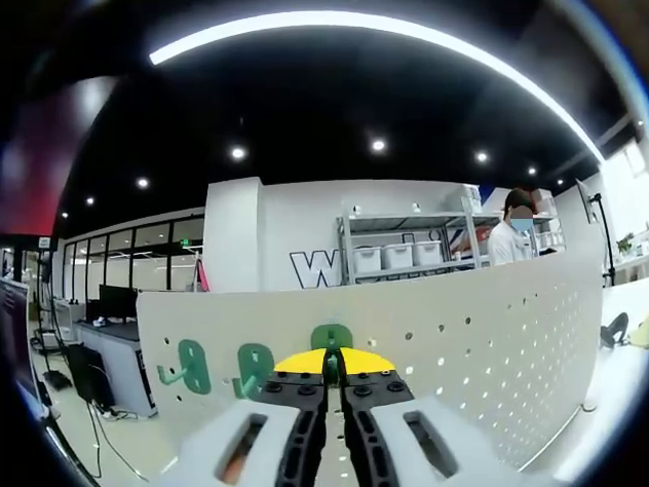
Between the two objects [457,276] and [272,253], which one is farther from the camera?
[272,253]

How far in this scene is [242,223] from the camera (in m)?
2.406

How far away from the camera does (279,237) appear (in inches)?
105.24

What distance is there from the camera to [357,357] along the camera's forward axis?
97 mm

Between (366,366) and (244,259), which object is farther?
(244,259)

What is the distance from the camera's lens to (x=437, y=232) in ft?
8.973

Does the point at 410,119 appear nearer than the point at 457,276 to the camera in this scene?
No

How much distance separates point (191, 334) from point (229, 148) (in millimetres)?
2936

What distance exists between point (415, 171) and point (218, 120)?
2811mm

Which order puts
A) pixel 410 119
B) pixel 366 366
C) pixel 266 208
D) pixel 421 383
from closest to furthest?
pixel 366 366 → pixel 421 383 → pixel 410 119 → pixel 266 208

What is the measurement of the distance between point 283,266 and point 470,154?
327.8 centimetres

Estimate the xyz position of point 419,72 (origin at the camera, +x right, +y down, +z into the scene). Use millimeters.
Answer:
(956, -1756, 1540)

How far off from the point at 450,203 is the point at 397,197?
76.3cm

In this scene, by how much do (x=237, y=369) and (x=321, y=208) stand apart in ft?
8.885

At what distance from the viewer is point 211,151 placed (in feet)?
8.048

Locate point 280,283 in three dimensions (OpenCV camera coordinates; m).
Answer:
(-0.527, 0.474, 2.549)

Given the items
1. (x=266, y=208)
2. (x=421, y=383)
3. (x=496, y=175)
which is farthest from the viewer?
(x=496, y=175)

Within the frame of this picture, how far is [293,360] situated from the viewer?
3.77 inches

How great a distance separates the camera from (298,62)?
4.920 ft

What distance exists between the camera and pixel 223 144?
2.384 meters

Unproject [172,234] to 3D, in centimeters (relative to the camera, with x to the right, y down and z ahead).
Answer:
(-265.2, -16.3, 309.5)

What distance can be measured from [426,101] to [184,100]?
2701 mm

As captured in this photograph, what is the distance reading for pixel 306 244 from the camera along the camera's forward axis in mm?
2661
